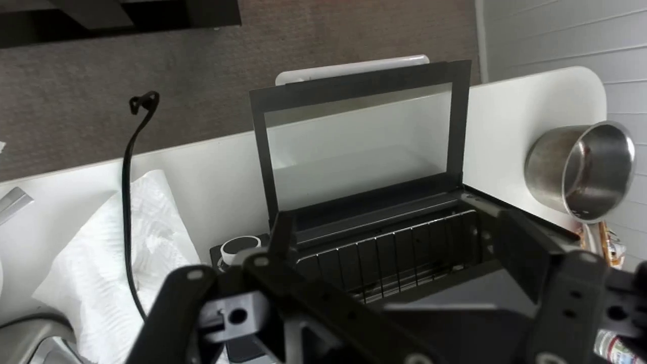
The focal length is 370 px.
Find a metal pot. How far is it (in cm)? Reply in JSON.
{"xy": [580, 158], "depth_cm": 62.2}
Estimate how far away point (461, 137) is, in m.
0.498
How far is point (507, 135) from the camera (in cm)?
57.7
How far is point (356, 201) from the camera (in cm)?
48.3
